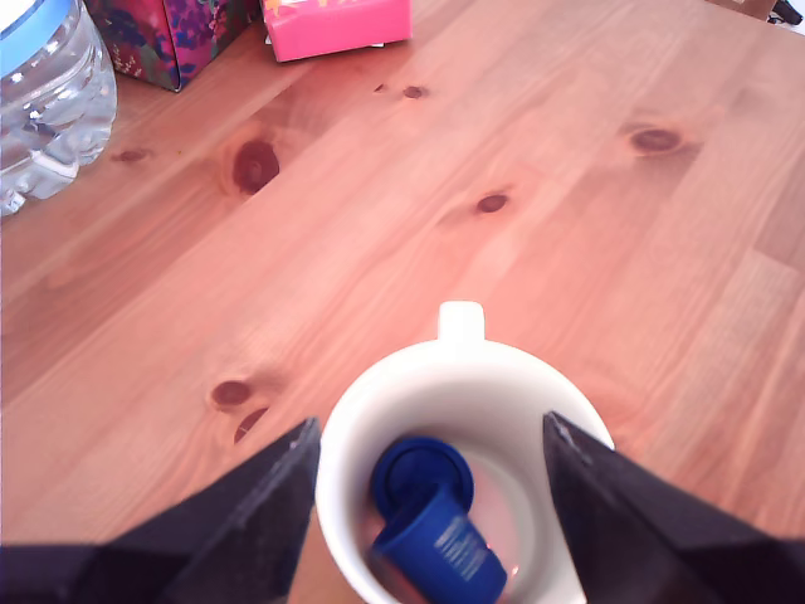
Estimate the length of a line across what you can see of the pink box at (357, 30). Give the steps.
Physical size ≈ 8.9 cm
Edge pixels: (268, 30), (411, 30)
Apparent size = 411 - 268 = 143 px
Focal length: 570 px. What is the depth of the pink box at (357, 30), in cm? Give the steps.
Distance from the camera = focal length × physical size / apparent size = 570 × 8.9 / 143 = 35.5 cm
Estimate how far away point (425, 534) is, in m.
0.172
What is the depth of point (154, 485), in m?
0.228
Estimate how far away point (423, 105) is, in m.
0.344
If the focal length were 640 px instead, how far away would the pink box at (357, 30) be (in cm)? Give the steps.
Distance from the camera = focal length × physical size / apparent size = 640 × 8.9 / 143 = 39.8 cm
